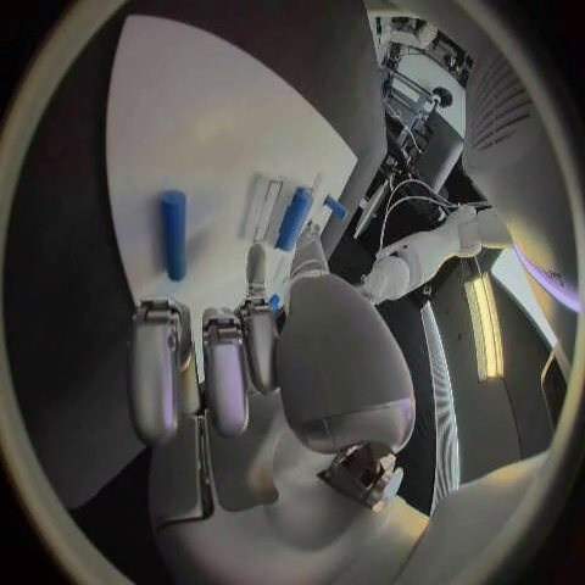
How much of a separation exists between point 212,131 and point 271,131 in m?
0.053

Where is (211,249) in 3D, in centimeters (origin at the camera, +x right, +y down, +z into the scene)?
(-7.0, -3.0, 13.5)

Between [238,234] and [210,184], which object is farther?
[238,234]

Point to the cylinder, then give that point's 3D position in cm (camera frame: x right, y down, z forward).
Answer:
(174,235), at (-6.5, -2.5, 7.8)

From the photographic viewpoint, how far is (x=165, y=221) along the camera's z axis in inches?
2.86

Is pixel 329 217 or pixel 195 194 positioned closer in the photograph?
pixel 195 194

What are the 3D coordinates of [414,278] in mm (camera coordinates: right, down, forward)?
(309, -25, 332)

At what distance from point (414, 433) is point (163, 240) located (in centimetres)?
138.2

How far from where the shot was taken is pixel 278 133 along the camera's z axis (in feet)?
0.381

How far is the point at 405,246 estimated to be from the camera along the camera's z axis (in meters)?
0.354

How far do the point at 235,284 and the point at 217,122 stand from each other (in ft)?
0.505

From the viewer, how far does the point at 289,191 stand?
6.03 inches

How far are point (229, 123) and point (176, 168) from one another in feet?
0.137

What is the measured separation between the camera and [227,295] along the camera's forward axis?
0.203 metres

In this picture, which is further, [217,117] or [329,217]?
[329,217]

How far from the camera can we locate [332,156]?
0.209m

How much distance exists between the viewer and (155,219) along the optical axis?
0.078 metres

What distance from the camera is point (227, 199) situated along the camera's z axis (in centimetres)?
11.9
